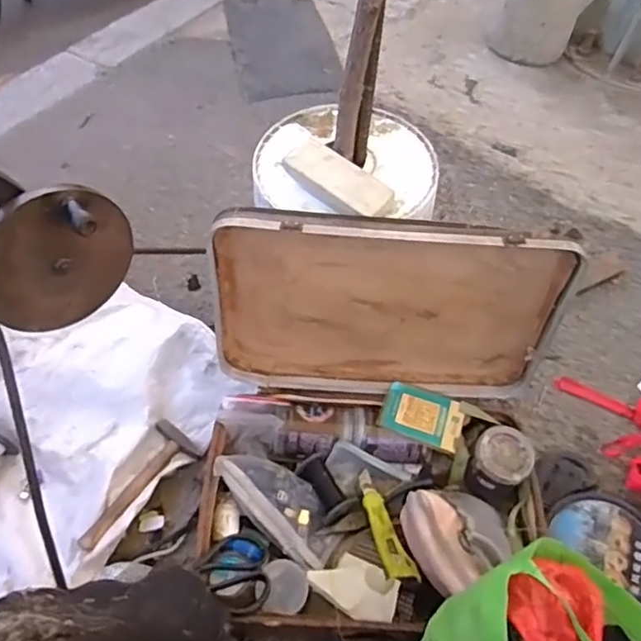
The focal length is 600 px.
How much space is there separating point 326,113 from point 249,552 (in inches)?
26.12

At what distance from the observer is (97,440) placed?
974 mm

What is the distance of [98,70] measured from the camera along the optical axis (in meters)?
1.680

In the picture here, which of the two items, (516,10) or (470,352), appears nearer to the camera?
(470,352)

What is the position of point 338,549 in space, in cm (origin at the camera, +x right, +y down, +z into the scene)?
(2.5, 32.3, 86.4)

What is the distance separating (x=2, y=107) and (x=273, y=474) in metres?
1.262

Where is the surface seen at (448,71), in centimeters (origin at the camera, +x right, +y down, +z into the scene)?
(37.1, -72.3, 170.8)

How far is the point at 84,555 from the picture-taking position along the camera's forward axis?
870 millimetres

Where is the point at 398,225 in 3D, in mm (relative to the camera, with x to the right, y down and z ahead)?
(98, -121, 751)

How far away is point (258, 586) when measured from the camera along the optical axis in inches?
32.23

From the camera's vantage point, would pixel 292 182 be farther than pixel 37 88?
No

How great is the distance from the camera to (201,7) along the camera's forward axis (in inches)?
76.43

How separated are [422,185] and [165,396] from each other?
550 mm

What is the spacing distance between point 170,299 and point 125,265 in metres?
0.454

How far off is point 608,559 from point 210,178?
104.8 cm

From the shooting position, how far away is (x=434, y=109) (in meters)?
1.565

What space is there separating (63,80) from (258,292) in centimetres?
118.3

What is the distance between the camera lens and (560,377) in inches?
43.07

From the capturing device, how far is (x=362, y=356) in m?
0.962

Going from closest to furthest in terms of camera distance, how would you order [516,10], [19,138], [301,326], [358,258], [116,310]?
[358,258] → [301,326] → [116,310] → [19,138] → [516,10]

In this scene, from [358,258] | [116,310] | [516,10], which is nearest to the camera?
[358,258]

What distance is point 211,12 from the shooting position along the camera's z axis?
6.289 feet

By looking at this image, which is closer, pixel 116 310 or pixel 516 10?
pixel 116 310
